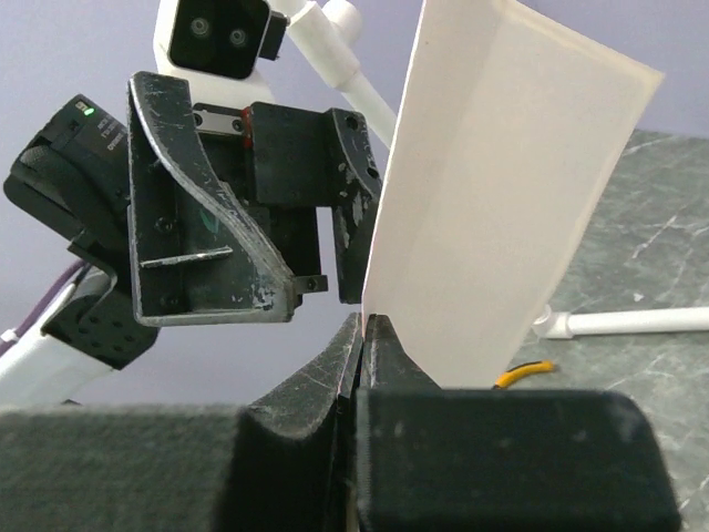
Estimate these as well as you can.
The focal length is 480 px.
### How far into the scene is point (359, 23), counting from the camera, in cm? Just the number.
40.9

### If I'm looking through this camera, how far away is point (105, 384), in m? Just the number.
0.745

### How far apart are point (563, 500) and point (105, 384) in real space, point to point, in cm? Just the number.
82.9

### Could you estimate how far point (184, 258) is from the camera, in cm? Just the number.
19.0

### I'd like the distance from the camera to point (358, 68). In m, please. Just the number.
0.405

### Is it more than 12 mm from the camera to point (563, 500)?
Yep

